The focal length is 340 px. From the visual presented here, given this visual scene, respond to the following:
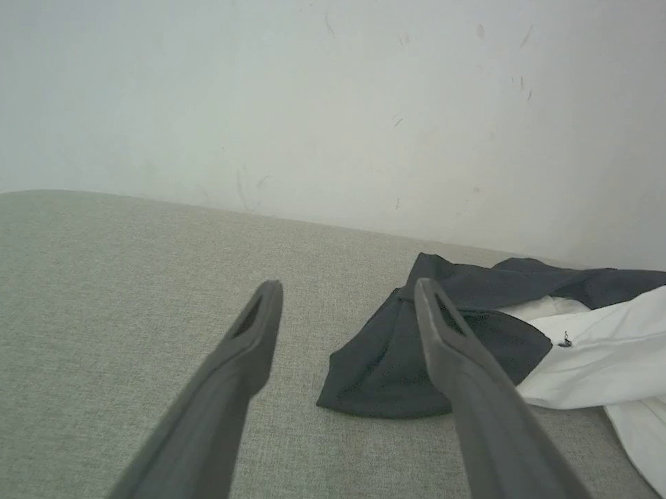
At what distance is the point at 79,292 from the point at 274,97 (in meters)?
0.354

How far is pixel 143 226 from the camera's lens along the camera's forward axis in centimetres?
36.8

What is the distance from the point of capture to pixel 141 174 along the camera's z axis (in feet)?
1.868

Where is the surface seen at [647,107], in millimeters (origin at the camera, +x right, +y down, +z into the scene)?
(477, -217, 457)

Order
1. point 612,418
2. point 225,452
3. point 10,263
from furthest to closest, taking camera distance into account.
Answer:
point 10,263 > point 612,418 > point 225,452

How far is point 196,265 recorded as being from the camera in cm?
31.5

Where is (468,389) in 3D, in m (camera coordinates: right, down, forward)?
(0.028, 0.030, 0.070)

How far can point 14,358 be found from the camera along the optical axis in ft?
0.694

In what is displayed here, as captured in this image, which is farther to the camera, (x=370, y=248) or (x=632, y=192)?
(x=632, y=192)

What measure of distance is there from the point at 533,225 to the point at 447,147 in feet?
0.746

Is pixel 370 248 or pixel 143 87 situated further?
pixel 143 87

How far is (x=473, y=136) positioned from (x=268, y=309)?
509 mm

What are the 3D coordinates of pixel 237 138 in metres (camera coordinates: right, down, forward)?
(-0.145, -0.170, 0.528)

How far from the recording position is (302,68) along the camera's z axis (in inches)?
18.40

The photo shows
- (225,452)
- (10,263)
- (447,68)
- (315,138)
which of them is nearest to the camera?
(225,452)

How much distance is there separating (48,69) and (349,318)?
1.845 feet

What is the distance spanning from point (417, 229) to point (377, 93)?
0.787ft

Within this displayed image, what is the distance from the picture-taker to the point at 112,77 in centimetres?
49.0

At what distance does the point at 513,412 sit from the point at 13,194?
1.905 ft

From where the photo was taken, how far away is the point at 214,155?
0.545m

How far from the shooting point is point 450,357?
0.255 ft

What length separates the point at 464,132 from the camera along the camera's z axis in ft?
1.639

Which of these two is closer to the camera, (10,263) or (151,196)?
(10,263)
